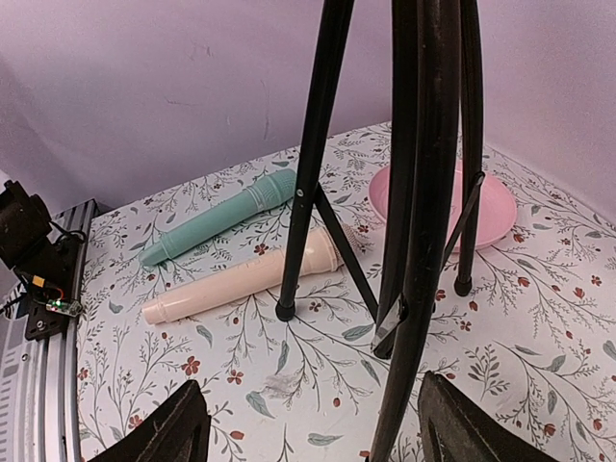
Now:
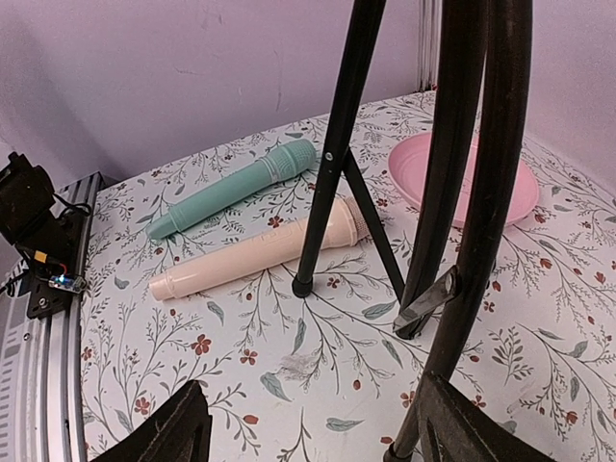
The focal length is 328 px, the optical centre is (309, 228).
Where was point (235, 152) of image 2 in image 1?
[224, 181]
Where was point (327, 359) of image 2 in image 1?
[309, 378]
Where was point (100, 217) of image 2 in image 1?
[95, 243]
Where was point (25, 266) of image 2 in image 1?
[23, 289]
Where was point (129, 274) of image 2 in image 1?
[123, 299]
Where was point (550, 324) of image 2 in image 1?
[527, 341]
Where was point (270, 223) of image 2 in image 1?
[256, 251]
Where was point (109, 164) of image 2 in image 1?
[102, 192]
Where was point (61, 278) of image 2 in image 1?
[57, 302]
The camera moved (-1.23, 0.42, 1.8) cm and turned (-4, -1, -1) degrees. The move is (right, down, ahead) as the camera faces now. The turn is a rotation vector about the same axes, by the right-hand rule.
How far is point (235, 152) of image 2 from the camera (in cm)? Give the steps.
Match in image 1: (224, 181)
Lens distortion: small
Corrected for the turn = (224, 181) rotated by (4, 1, 1) degrees = (230, 156)
Parallax in x = 230 - 235 = -5 px, too small to triangulate
Estimated depth ≈ 50.2 cm
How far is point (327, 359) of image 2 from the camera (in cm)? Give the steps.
Match in image 1: (309, 378)
Lens distortion: too large to triangulate
Estimated depth ≈ 24.8 cm
